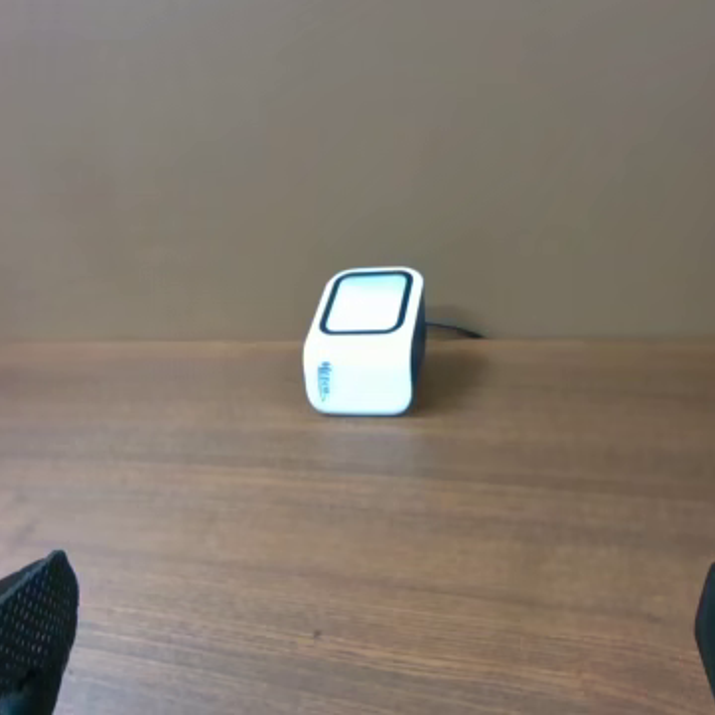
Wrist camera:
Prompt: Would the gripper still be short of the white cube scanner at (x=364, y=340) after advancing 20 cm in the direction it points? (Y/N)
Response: Y

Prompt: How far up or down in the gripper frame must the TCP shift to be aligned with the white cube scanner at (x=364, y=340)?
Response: 13.1 cm down

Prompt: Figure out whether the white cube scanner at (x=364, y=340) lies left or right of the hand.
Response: Left

